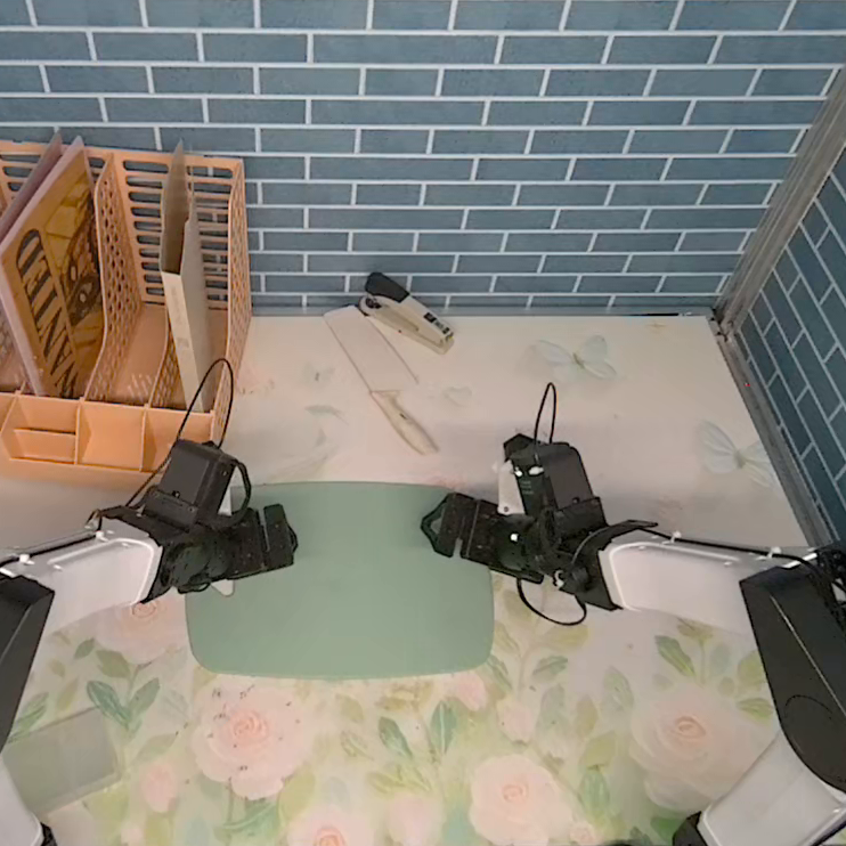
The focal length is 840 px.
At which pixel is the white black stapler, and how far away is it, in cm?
(383, 300), 121.1 cm
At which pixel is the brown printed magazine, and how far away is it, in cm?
(43, 258), 95.3 cm
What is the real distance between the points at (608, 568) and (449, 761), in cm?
29.3
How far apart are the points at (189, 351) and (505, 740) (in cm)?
52.2
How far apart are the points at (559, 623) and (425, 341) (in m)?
0.480
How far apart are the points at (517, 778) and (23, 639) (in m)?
0.566
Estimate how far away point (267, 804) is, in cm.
81.2
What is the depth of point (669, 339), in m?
1.227
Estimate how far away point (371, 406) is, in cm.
112.9
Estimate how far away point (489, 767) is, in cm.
84.0
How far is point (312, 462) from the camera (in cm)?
107.1
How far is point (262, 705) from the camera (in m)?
0.874
